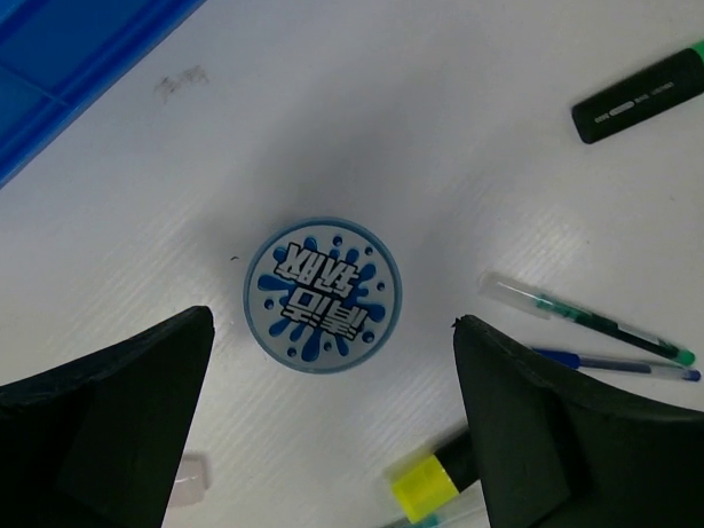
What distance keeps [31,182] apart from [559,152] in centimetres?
28.6

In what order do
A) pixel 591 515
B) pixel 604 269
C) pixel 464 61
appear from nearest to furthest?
pixel 591 515
pixel 464 61
pixel 604 269

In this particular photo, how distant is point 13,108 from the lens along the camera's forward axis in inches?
7.52

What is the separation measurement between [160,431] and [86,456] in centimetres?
3.2

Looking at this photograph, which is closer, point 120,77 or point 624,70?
point 120,77

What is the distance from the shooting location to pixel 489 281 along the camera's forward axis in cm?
26.1

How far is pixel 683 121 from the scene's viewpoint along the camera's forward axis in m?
0.269

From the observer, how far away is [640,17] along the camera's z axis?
0.857 feet

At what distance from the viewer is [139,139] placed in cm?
23.1

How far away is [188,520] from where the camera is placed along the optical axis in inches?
9.76

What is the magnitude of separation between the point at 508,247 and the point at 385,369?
10.0 cm

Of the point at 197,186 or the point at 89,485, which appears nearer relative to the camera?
the point at 89,485

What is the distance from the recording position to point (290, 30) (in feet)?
0.778

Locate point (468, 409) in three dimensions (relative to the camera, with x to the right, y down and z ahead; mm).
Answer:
(35, 43, 133)

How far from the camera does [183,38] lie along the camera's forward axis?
23.1 cm

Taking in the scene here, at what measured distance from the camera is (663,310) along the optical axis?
277mm

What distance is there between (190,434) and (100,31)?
0.666 feet

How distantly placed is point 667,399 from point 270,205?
27.4 cm

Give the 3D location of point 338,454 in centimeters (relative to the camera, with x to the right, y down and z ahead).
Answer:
(-0.8, 10.9, 25.6)

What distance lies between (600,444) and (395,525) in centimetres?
24.0

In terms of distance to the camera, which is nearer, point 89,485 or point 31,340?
point 89,485

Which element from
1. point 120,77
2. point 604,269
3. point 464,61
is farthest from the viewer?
point 604,269

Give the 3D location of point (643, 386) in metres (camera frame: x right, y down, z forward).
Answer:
(0.183, 0.077, 0.279)
